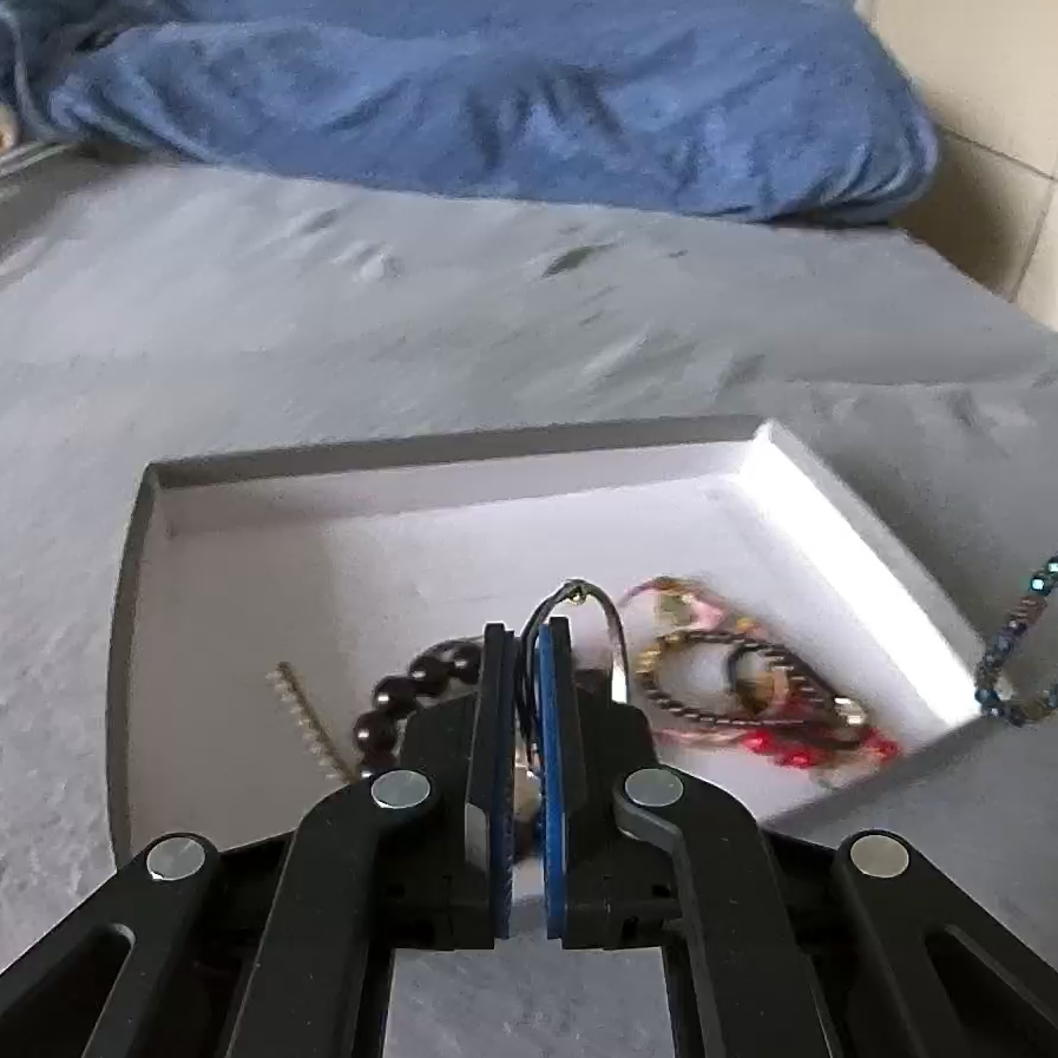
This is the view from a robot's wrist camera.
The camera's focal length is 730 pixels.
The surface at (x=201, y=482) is 1.0 inches above the bed.
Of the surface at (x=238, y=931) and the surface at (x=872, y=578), the surface at (x=872, y=578) is lower.
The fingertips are 3.9 inches off the bed.
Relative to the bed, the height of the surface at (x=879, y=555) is 1.1 inches.
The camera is 8.0 inches above the bed.
